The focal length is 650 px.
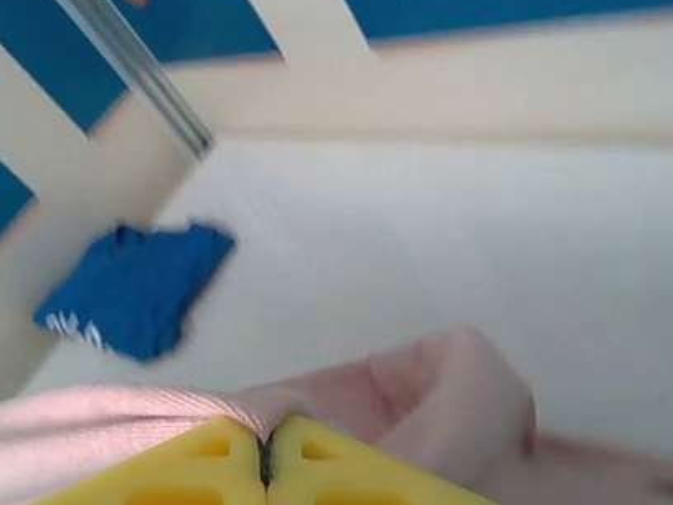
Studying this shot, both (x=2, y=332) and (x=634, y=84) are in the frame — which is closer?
(x=634, y=84)

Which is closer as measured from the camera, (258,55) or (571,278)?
(571,278)

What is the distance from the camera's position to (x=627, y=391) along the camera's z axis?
46.1 centimetres

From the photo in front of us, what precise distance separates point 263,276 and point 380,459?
0.63 metres

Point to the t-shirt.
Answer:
(2, 439)

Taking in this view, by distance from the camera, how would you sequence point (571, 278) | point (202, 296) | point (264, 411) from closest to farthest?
point (264, 411) → point (571, 278) → point (202, 296)

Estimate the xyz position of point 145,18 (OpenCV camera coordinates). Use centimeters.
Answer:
(-24.8, -30.5, 80.9)

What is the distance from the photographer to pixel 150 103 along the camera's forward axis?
0.92 meters

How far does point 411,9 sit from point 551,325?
300mm

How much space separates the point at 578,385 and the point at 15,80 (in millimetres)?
716

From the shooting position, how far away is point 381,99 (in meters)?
0.71

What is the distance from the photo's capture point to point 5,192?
78.2 centimetres

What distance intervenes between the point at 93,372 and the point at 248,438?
716mm

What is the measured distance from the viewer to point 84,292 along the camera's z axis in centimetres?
78.3

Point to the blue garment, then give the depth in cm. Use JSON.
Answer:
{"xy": [136, 291], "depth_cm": 74.5}

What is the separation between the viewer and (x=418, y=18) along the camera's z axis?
59.4 cm

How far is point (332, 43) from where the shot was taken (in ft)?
2.22

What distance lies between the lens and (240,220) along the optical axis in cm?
79.2

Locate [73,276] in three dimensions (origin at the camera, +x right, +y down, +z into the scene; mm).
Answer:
(-346, 32, 822)
